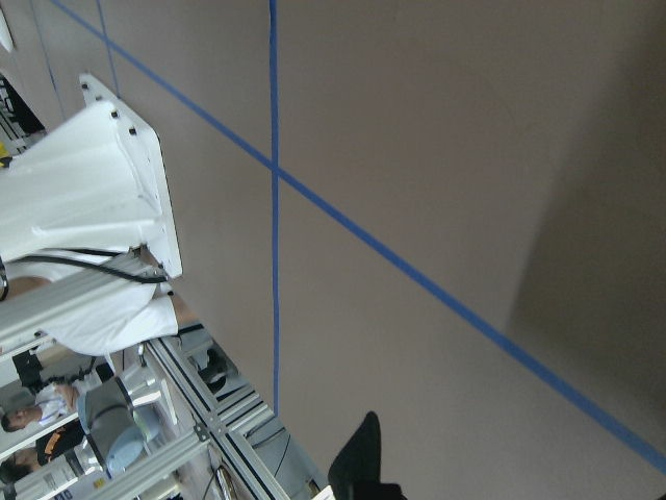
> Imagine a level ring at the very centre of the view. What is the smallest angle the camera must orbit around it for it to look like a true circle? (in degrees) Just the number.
58
